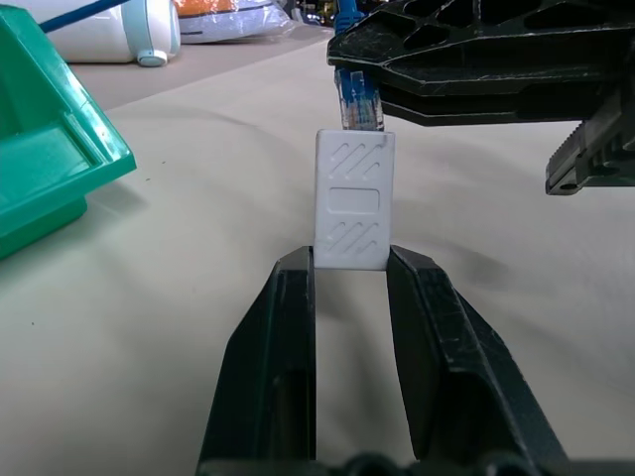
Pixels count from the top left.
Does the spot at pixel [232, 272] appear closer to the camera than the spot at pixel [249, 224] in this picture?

Yes.

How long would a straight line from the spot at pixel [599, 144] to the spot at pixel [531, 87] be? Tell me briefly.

Between the spot at pixel [599, 144] and the spot at pixel [531, 87], the distance is 2.2 cm.

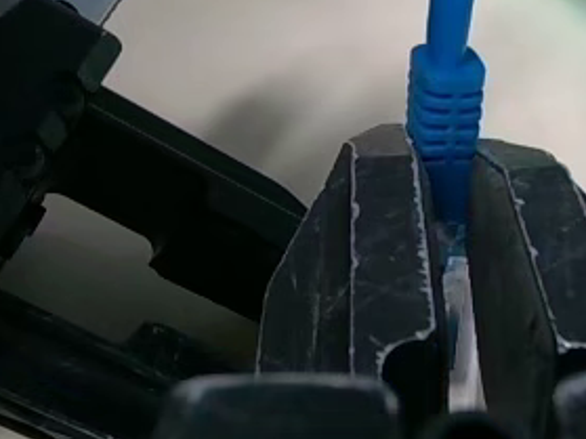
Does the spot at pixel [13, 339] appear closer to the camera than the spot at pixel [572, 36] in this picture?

Yes.

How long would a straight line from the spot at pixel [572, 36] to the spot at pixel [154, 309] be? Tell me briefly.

Between the spot at pixel [572, 36] and the spot at pixel [154, 309], the distance is 13.4 cm.

